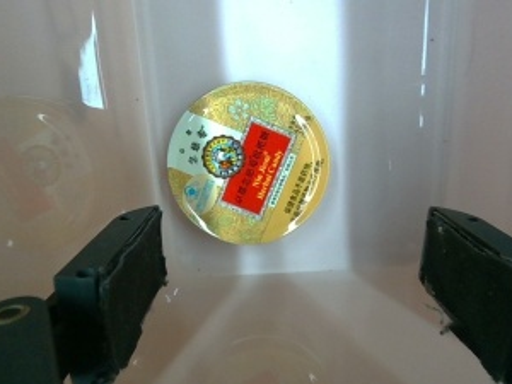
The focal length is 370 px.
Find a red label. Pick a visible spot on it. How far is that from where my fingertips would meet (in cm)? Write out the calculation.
Where the fingertips would meet: pixel (287, 232), depth ≈ 11.2 cm
Red label: pixel (250, 161), depth ≈ 15.4 cm
Forward = object depth - fingertip depth = 15.4 - 11.2 = 4.2 cm
Right of the fingertips ≈ -1.2 cm
Down from the fingertips ≈ -2.7 cm
Total distance = √(forward² + right² + down²) = √(4.2² + (-1.2)² + (-2.7)²) = 5.1 cm
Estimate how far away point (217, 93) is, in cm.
14.8
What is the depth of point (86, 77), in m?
0.170
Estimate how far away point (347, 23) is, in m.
0.164
